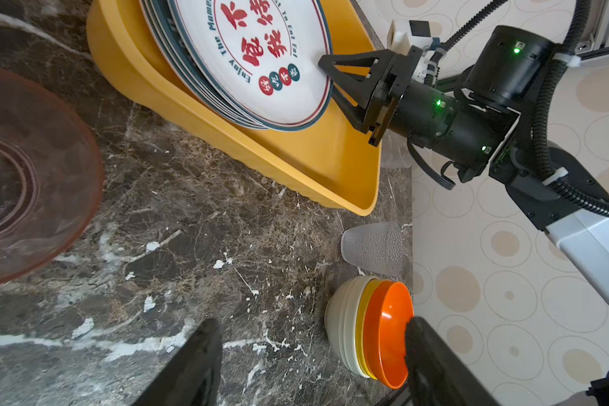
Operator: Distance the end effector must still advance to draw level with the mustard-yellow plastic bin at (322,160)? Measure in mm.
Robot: 318 millimeters or so.
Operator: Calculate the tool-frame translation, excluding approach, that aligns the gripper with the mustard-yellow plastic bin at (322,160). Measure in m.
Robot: Move the gripper 0.020 meters to the right and 0.079 meters down.
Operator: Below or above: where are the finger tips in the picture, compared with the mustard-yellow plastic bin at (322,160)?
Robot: In the picture, the finger tips are below the mustard-yellow plastic bin at (322,160).
